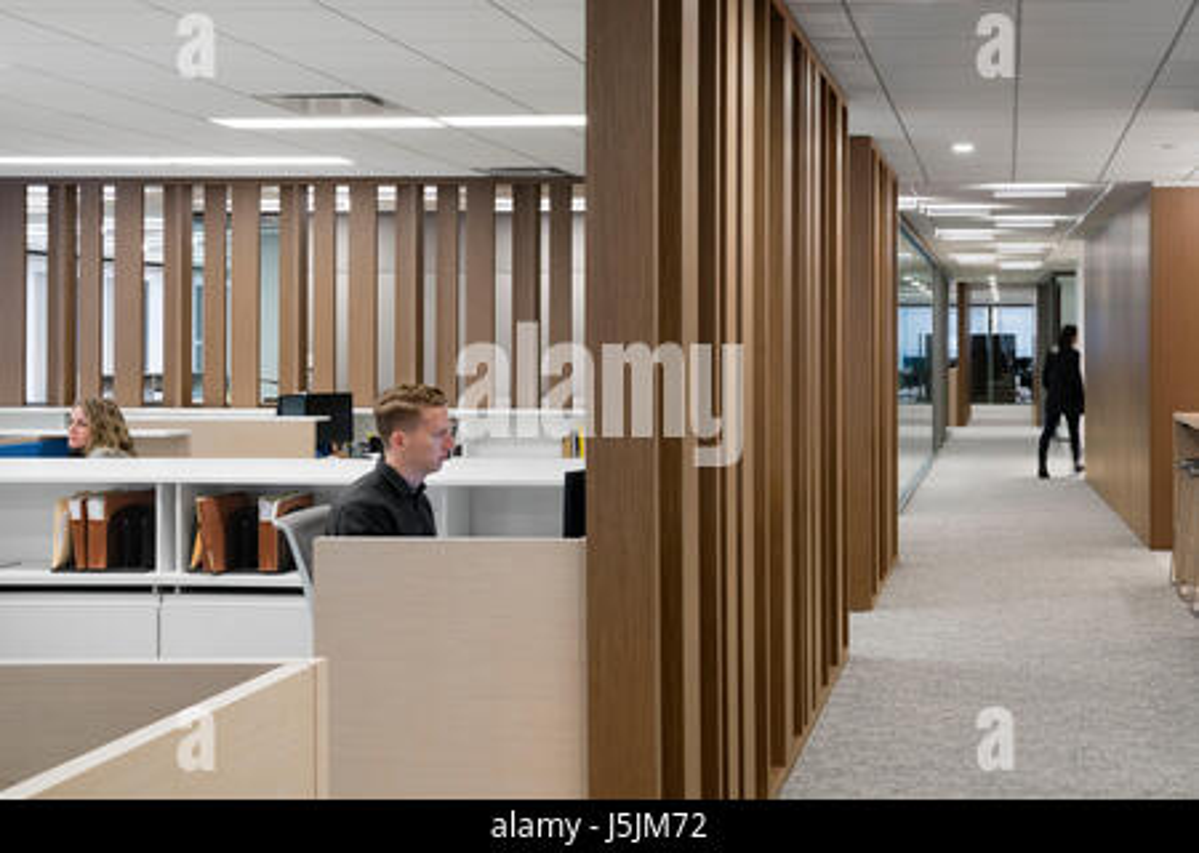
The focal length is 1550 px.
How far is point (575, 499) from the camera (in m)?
3.95
